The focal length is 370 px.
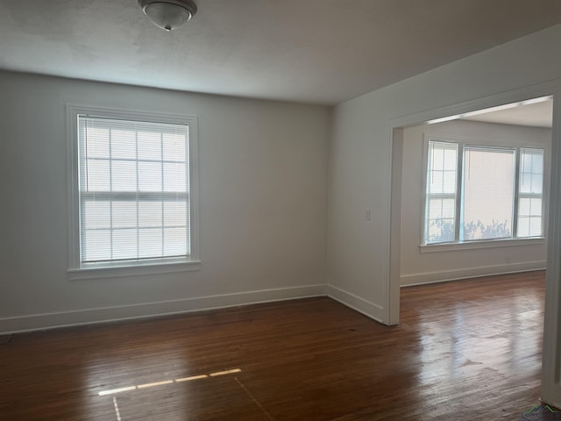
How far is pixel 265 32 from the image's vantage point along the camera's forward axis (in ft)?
8.55

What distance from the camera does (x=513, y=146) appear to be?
6.45 metres

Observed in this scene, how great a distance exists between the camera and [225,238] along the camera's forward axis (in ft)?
14.9

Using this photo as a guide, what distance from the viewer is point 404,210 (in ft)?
18.3

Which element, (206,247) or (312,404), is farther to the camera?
(206,247)

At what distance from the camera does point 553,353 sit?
2.48 m

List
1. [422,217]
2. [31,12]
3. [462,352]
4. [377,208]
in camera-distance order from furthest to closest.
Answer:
1. [422,217]
2. [377,208]
3. [462,352]
4. [31,12]

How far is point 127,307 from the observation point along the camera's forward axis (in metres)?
4.12

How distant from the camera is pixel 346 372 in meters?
2.95

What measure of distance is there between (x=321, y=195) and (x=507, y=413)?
3206mm

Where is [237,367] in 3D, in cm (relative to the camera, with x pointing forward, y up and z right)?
(302, -128, -35)

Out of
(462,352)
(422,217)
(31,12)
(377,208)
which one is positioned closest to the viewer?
(31,12)

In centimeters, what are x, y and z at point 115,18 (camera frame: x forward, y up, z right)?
(242, 125, -108)

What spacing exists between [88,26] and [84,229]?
2.17 metres

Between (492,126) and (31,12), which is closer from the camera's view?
(31,12)

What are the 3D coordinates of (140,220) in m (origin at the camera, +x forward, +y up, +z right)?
(4.17, -0.11, -1.57)

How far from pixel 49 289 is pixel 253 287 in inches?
88.1

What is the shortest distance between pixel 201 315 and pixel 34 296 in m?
1.70

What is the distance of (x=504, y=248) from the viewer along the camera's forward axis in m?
6.47

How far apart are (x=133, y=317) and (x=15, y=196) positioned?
1720 mm

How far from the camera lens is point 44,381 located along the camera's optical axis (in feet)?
9.11

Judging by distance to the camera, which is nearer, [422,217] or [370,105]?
[370,105]

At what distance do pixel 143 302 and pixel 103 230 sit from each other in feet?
3.00
